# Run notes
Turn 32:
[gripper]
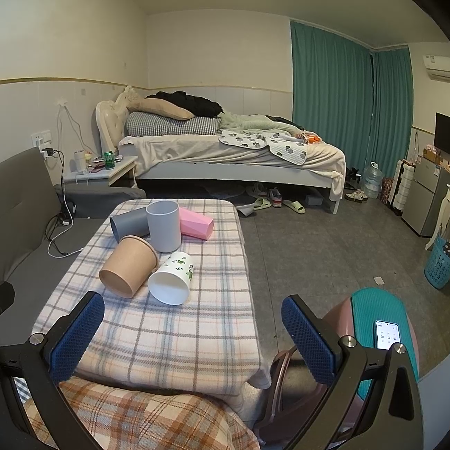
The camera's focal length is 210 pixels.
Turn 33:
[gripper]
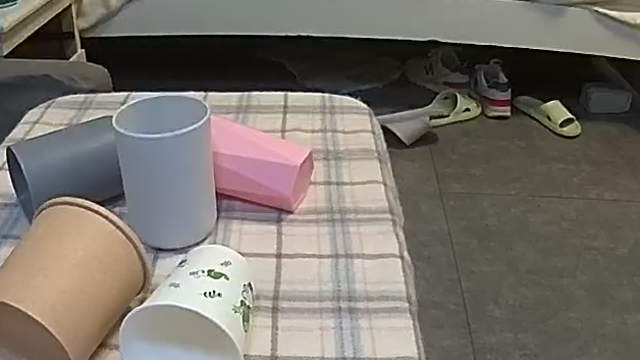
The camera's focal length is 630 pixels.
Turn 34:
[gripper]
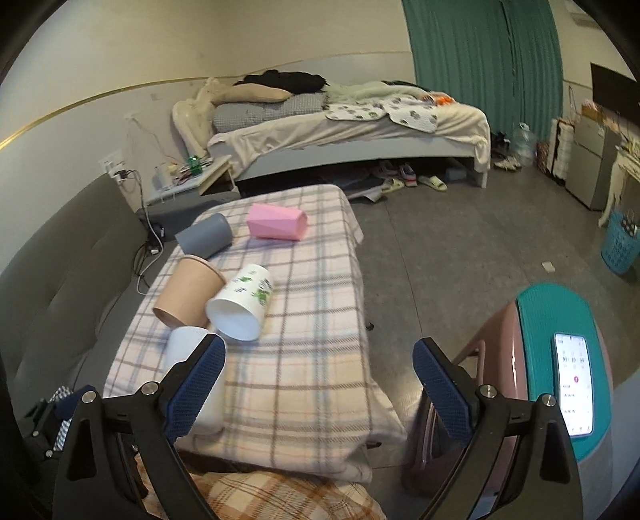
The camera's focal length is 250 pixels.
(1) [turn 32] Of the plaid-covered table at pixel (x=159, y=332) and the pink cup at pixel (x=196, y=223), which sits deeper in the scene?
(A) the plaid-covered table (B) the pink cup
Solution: (B) the pink cup
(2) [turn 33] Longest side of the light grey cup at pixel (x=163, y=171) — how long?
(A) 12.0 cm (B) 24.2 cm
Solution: (A) 12.0 cm
